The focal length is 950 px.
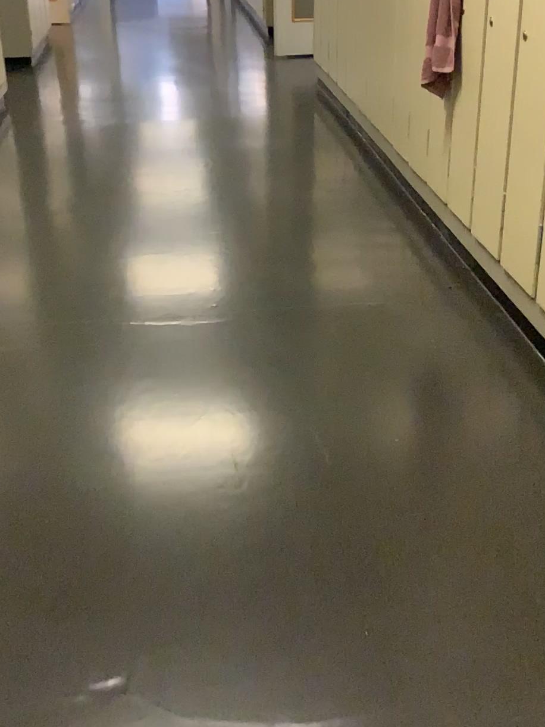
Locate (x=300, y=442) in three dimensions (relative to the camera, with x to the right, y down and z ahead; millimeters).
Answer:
(76, 218, 2684)

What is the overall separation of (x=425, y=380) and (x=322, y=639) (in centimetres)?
115

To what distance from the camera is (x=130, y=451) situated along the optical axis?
2656mm

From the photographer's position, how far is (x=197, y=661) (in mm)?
1960

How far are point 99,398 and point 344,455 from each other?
2.62ft

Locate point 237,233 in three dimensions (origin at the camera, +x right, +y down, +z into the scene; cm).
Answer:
(-15, -58, 422)

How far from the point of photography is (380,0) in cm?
466

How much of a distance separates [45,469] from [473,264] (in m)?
1.90

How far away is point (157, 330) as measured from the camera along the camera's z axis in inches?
131

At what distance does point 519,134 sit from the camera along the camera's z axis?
2990 mm

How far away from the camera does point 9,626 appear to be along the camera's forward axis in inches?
81.3

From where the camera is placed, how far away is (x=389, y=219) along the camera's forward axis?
4.33 m

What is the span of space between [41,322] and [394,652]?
1.92 meters

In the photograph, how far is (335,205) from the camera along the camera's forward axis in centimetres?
450

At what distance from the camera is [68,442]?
8.85 ft

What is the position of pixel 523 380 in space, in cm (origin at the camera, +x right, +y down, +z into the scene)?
(76, 5, 295)

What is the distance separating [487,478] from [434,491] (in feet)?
0.50
